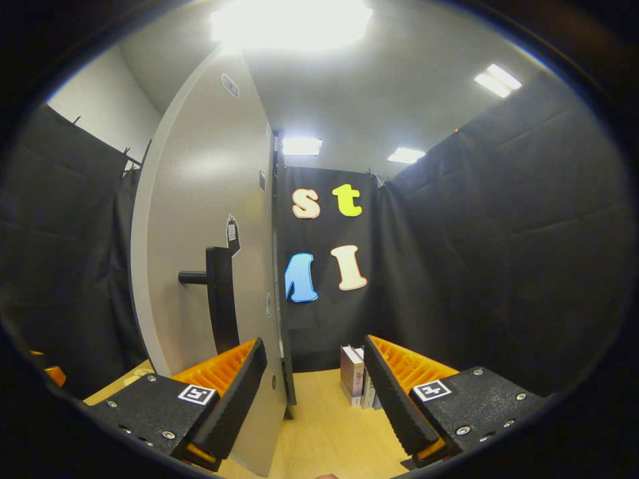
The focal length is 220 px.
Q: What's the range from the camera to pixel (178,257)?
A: Roughly 118 millimeters.
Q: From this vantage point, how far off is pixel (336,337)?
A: Roughly 978 millimeters.
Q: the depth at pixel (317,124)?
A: Roughly 2234 millimeters.
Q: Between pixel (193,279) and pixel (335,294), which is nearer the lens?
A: Pixel (193,279).
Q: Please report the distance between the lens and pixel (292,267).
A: Roughly 1073 millimeters.
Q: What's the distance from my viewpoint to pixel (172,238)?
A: Roughly 112 millimeters.
